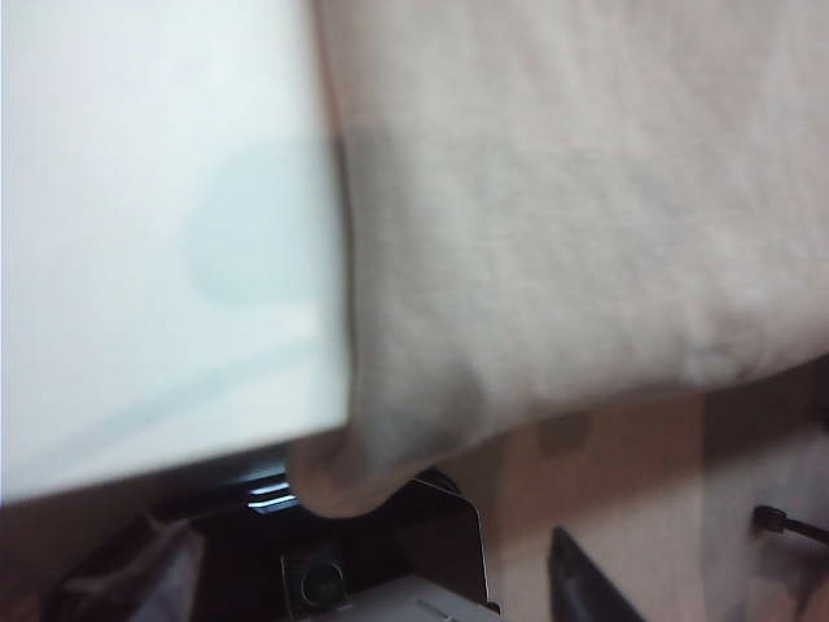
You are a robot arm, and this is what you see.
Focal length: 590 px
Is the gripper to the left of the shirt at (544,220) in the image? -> yes
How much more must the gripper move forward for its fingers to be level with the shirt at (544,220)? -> Around 4.8 cm to go.
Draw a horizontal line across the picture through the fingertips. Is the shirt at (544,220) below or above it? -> The shirt at (544,220) appears above the fingertips in the picture.
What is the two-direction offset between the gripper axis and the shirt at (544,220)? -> The gripper should go 3.3 cm to the right and 3.8 cm up.
